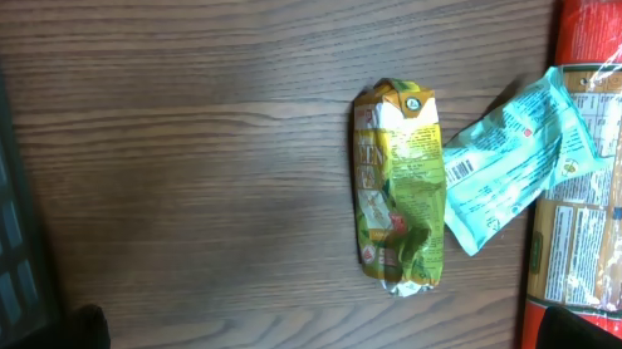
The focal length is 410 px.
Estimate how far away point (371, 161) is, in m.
0.269
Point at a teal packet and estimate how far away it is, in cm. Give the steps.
Position in the image: (524, 150)
Edges: (483, 118), (537, 196)
Span in the image = √((537 - 483)² + (196 - 118)²) = 95 px
True span ≈ 6.9 cm
Distance = focal length · true span / span in the image = 410 · 6.9 / 95 = 29.8 cm
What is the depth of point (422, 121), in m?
0.256
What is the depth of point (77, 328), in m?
0.084
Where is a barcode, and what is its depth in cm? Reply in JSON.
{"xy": [460, 171], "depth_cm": 29.8}
